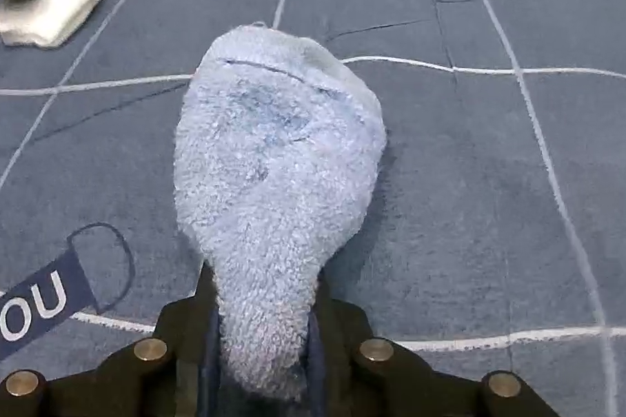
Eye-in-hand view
width of the light-blue towel at pixel (279, 139):
50 mm
distance the light-blue towel at pixel (279, 139) to the blue bedsheet at pixel (593, 214):
117 mm
the blue bedsheet at pixel (593, 214) camera range:
118 mm
